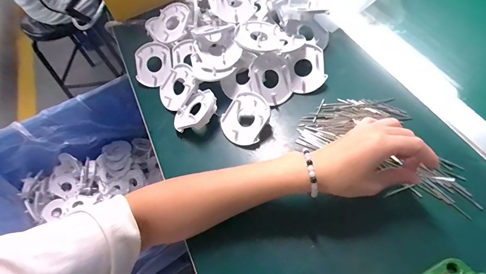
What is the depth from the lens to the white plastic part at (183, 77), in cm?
42.0
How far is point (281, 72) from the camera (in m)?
0.391
